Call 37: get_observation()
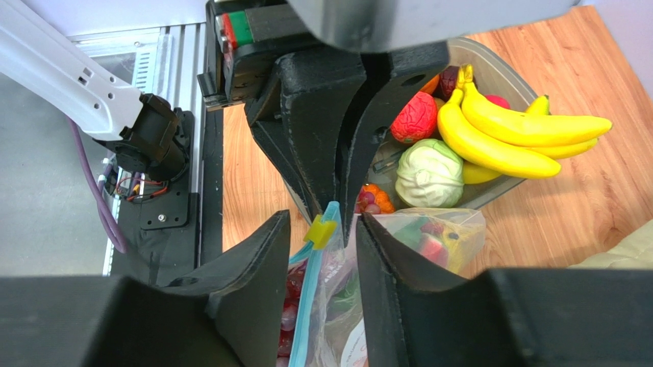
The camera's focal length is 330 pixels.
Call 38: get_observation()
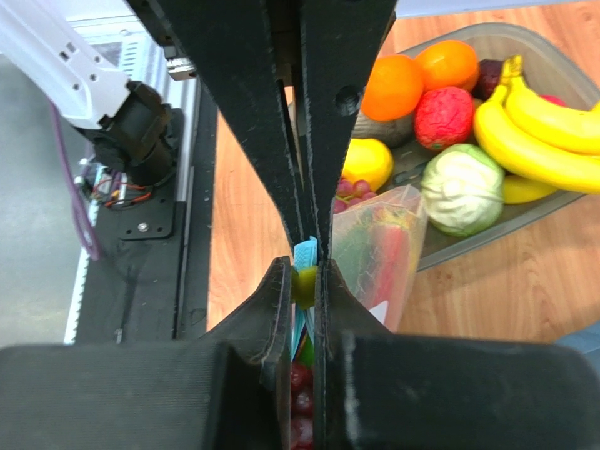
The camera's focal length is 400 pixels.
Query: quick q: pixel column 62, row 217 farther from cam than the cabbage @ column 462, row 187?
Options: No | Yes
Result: Yes
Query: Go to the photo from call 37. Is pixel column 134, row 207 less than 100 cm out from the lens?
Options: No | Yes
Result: Yes
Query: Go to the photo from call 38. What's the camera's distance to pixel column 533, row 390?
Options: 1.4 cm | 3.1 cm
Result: 3.1 cm
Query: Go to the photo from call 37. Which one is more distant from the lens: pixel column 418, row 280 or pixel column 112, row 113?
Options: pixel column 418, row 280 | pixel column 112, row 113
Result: pixel column 112, row 113
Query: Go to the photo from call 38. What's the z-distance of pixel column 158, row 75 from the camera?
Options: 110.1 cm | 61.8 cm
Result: 61.8 cm
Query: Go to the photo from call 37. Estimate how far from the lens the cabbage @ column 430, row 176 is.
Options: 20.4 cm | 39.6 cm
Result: 39.6 cm
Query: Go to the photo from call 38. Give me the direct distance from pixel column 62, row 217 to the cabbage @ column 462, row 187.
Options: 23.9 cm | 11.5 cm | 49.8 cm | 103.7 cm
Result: 49.8 cm
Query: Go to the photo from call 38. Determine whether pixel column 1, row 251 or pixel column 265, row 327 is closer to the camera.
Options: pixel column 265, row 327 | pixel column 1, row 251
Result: pixel column 265, row 327
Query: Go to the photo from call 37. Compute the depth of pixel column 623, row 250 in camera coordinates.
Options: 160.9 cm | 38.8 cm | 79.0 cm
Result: 38.8 cm
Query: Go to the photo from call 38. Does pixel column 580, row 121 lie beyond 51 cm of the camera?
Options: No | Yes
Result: No
